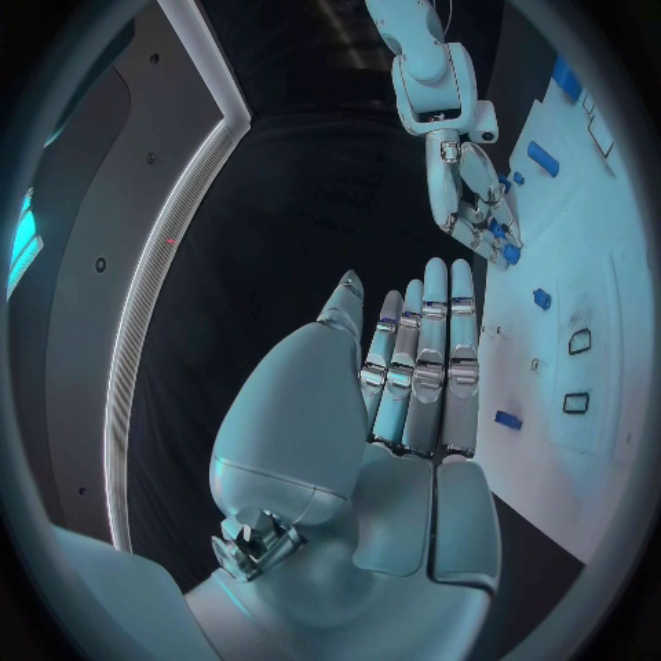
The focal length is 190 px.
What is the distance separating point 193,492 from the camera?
584mm

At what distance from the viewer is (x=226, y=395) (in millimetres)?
634

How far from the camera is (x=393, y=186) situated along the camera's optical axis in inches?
25.98

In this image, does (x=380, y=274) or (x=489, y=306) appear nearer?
(x=489, y=306)

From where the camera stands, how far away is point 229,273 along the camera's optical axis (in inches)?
28.16

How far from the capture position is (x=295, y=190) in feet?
2.390

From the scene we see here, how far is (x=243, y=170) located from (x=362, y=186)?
697mm

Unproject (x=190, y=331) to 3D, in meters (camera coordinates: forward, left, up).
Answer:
(0.706, 0.651, 0.001)

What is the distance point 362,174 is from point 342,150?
17.3 cm

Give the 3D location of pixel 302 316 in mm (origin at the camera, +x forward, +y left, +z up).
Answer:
(636, 109, 42)

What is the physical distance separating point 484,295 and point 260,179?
0.991 meters

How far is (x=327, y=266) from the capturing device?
2.126 feet

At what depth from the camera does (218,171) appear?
0.900 metres

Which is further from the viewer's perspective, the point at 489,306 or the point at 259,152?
the point at 259,152

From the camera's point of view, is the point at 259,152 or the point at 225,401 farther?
the point at 259,152

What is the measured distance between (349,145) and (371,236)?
45.0 cm

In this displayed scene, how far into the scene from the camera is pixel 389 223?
0.639 metres

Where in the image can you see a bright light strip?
(153,270)
